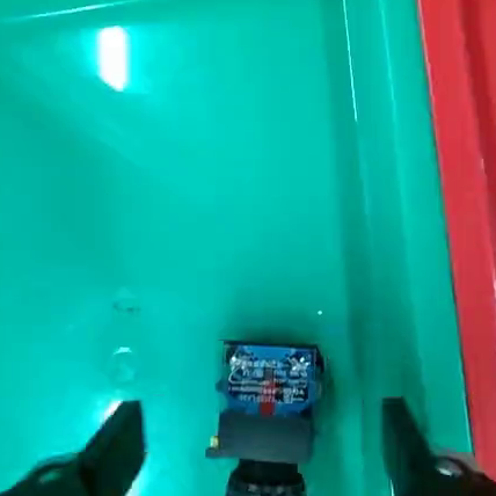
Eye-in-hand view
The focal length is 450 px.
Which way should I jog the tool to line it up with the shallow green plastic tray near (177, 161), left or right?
left
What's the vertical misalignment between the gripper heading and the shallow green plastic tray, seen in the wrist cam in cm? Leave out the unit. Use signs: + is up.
8.8
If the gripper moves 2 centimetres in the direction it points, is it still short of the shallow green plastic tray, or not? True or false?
True
